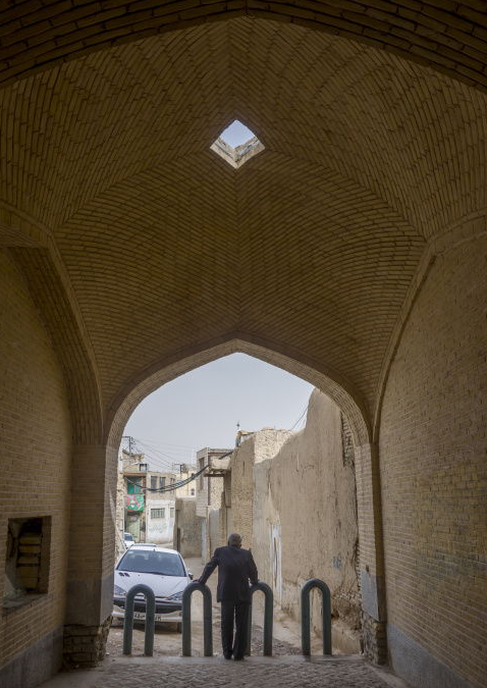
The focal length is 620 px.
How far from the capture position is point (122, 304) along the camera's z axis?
23.6ft

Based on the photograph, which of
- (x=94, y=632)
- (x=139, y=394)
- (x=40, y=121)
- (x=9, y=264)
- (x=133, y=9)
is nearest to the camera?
(x=133, y=9)

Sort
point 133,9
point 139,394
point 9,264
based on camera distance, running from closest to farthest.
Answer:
point 133,9
point 9,264
point 139,394

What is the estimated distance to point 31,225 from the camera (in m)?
5.21

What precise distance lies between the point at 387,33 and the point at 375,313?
14.1 feet

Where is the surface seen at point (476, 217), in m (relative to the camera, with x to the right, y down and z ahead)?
(1.72, -0.93, 4.62)

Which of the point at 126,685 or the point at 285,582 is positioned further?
the point at 285,582

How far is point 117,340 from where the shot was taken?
7.61 m

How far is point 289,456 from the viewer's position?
13.0 m

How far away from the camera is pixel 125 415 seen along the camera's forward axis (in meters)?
8.67

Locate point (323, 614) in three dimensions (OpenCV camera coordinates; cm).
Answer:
(100, 337, 778)

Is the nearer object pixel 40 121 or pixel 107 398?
pixel 40 121

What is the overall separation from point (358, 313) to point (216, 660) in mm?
4404

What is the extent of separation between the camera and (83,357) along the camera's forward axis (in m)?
7.29

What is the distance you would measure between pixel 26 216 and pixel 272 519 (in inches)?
435

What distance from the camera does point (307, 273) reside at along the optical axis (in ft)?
23.3

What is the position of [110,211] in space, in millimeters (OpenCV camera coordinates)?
(-1264, -1259, 5921)

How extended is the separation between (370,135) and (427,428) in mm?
2819

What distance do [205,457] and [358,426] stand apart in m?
20.0

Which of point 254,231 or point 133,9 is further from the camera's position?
point 254,231

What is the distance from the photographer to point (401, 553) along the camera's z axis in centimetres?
682

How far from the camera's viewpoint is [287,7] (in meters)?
3.17

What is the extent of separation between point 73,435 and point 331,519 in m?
4.28
